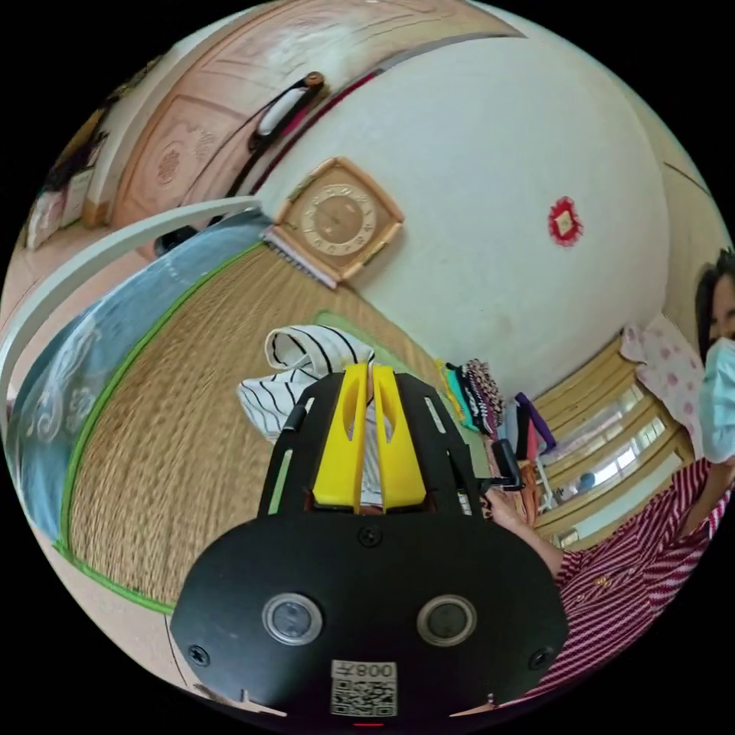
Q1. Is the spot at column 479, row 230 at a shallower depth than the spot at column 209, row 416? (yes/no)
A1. no

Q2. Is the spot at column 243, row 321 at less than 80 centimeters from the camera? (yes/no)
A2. yes

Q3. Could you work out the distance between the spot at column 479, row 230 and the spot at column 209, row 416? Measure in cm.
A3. approx. 110.9 centimeters

